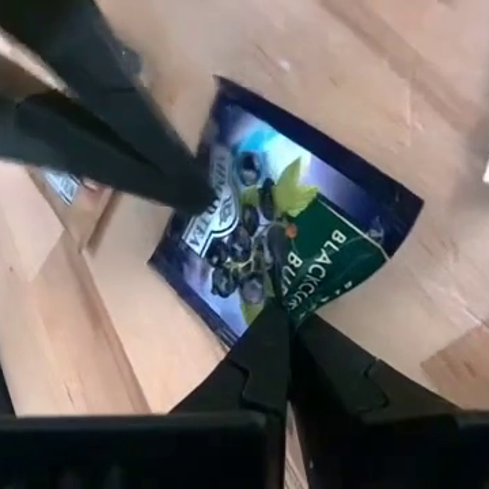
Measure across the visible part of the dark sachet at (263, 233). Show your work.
Real size ~ 6.2 cm
Endpoints: (208, 322), (326, 136)
Apparent size = sqrt((326 - 208)**2 + (322 - 136)**2) = 220 px
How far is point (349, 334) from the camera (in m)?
0.106
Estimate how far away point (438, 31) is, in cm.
9.4
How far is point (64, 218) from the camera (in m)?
0.183
